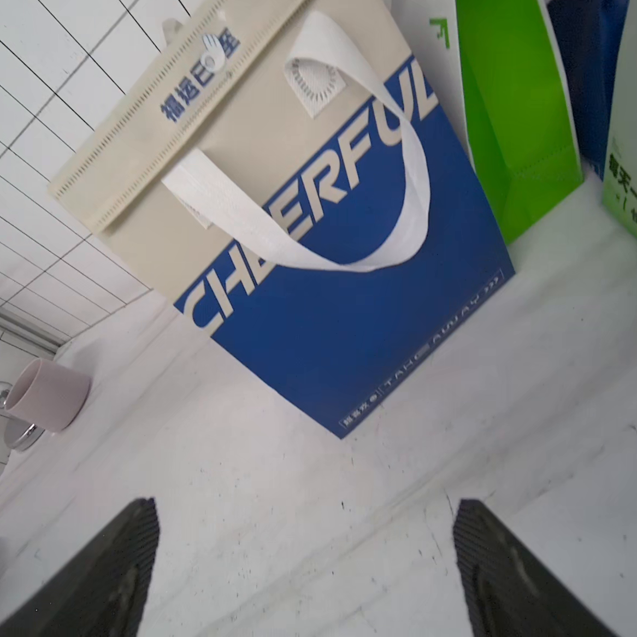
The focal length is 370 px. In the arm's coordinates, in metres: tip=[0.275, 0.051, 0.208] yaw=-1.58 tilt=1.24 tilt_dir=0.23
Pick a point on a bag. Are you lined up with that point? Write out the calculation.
Bag: pixel (283, 112)
Spot straight below the gripper: (491, 587)
Error right in the picture ~ -0.004 m
Error up in the picture ~ 0.184 m
Picture right, in the arm's axes = (cos(yaw), sin(yaw)) = (cos(-1.58), sin(-1.58)) = (-0.009, -1.000)
Picture up, in the arm's axes = (-sin(yaw), cos(yaw)) = (1.000, -0.009)
Move = error right * picture right + error up * picture up = -0.004 * (-0.009, -1.000) + 0.184 * (1.000, -0.009) = (0.184, 0.002) m
Target = tip + move = (0.275, 0.051) + (0.184, 0.002) = (0.459, 0.053) m
Length of the move = sqrt(0.184**2 + 0.002**2) = 0.184 m
Lined up (within 0.02 m)? 0.184 >= 0.02, so no
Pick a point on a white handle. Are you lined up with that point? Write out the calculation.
White handle: pixel (195, 180)
Spot straight below the gripper: (491, 587)
Error right in the picture ~ -0.053 m
Error up in the picture ~ 0.153 m
Picture right, in the arm's axes = (cos(yaw), sin(yaw)) = (cos(-1.58), sin(-1.58)) = (-0.009, -1.000)
Picture up, in the arm's axes = (-sin(yaw), cos(yaw)) = (1.000, -0.009)
Move = error right * picture right + error up * picture up = -0.053 * (-0.009, -1.000) + 0.153 * (1.000, -0.009) = (0.153, 0.052) m
Target = tip + move = (0.275, 0.051) + (0.153, 0.052) = (0.428, 0.103) m
Length of the move = sqrt(0.153**2 + 0.052**2) = 0.162 m
Lined up (within 0.02 m)? 0.162 >= 0.02, so no
